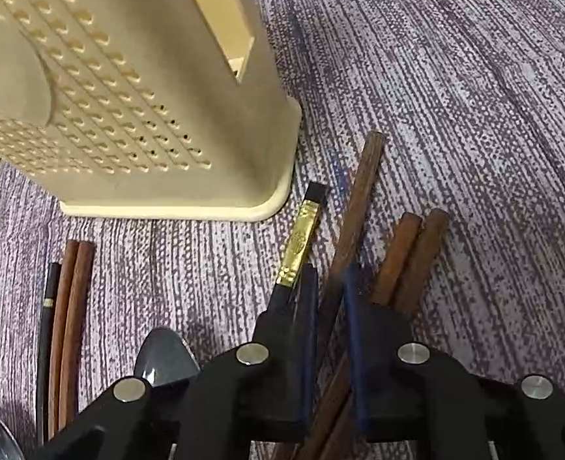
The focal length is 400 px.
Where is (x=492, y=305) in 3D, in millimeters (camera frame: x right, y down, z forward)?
(67, 26, 116)

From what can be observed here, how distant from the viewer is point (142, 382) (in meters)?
0.08

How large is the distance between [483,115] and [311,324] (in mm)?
111

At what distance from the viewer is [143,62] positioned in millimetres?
85

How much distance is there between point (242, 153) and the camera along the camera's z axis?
5.07 inches

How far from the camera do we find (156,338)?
128mm

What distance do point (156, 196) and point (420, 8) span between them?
16.3cm

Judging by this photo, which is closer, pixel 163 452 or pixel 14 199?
pixel 163 452

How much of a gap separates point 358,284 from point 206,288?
65mm

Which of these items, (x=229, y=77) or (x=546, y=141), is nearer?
(x=229, y=77)

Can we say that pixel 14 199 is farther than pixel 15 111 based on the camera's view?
Yes

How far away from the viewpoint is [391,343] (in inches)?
3.49

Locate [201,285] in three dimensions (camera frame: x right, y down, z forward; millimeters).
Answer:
(-32, 22, 153)

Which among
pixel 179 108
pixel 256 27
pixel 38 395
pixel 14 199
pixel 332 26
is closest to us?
pixel 179 108

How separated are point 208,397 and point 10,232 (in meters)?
0.21

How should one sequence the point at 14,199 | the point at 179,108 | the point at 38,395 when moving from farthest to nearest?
1. the point at 14,199
2. the point at 38,395
3. the point at 179,108

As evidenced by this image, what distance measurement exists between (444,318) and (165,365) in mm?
90

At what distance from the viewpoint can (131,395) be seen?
0.238 feet

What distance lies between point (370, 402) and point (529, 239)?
3.42 inches

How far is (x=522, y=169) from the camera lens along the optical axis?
12.9 cm

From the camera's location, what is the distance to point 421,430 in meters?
0.07

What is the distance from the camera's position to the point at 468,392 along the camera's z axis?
2.66 inches

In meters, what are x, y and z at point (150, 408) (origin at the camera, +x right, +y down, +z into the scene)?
(-0.027, 0.036, 0.072)
